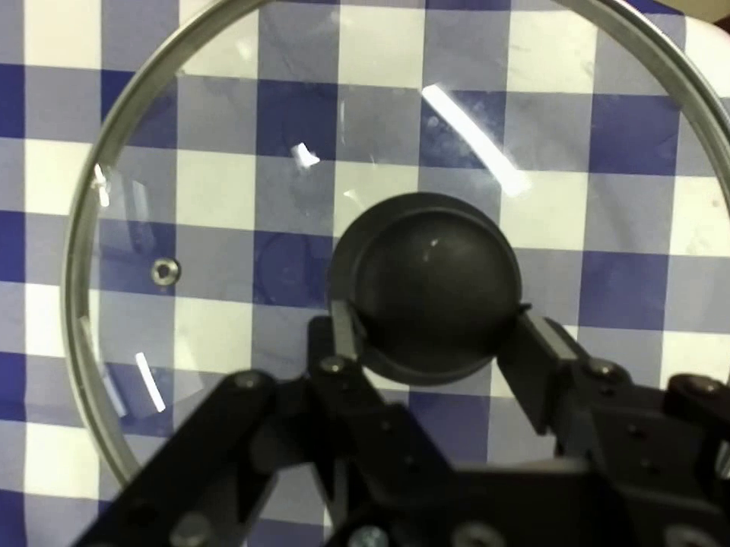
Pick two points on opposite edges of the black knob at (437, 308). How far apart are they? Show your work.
Actual span ~ 5.8 cm
Edge pixels: (378, 202), (473, 372)
Span in pixels = sqrt((473 - 378)**2 + (372 - 202)**2) = 195 px
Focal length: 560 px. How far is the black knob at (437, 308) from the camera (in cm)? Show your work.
Distance from the camera = focal length * actual span / span in pixels = 560 * 5.8 / 195 = 16.7 cm
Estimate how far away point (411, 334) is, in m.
0.16
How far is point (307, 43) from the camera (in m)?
0.30
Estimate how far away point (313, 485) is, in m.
0.31
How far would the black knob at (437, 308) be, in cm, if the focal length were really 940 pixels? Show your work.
Distance from the camera = focal length * actual span / span in pixels = 940 * 5.8 / 195 = 28.0 cm
